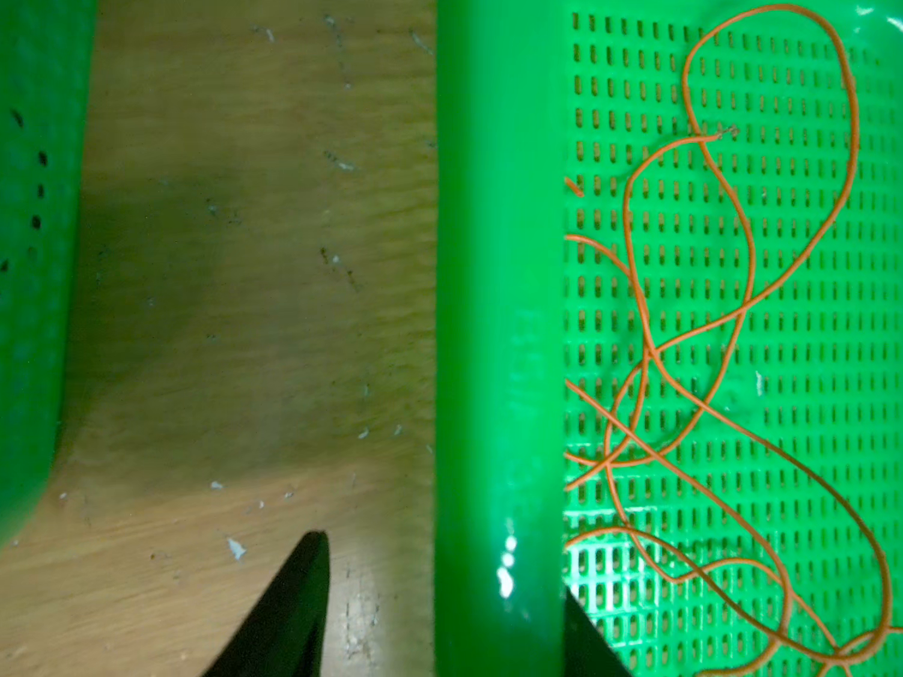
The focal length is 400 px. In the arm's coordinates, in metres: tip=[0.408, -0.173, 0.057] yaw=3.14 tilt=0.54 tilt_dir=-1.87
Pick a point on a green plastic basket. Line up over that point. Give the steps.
Green plastic basket: pixel (604, 55)
Spot straight below the gripper: (385, 488)
Error right in the image ≈ 0.082 m
Error up in the image ≈ 0.147 m
Image right, in the arm's axes = (cos(yaw), sin(yaw)) = (cos(3.14), sin(3.14)) = (-1.000, 0.002)
Image up, in the arm's axes = (-sin(yaw), cos(yaw)) = (-0.002, -1.000)
Move = error right × image right + error up × image up = 0.082 × (-1.000, 0.002) + 0.147 × (-0.002, -1.000) = (-0.082, -0.147) m
New position = tip + move = (0.408, -0.173) + (-0.082, -0.147) = (0.326, -0.320) m
Length of the move = √((-0.082)² + (-0.147)²) = 0.168 m
Lined up before moving (within 0.02 m)? 0.168 ≥ 0.02, so no
